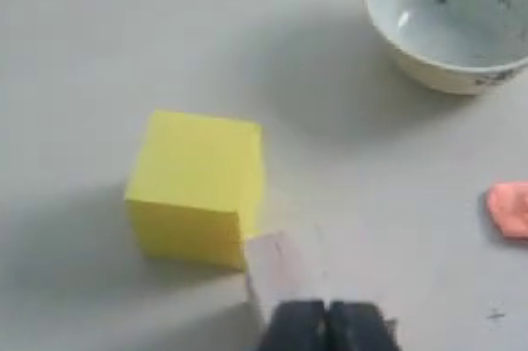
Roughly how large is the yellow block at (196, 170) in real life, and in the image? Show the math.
True span ≈ 7.8 cm
Edges: (185, 258), (204, 118)
Span in the image = √((204 − 185)² + (258 − 118)²) = 141 px
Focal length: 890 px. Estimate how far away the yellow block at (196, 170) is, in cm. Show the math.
Depth = focal length × true span / span in the image = 890 × 7.8 / 141 = 49.2 cm
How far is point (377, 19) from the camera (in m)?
0.561
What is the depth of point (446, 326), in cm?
48.0
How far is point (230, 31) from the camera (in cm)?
60.7
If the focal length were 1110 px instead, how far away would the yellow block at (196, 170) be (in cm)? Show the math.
Depth = focal length × true span / span in the image = 1110 × 7.8 / 141 = 61.4 cm
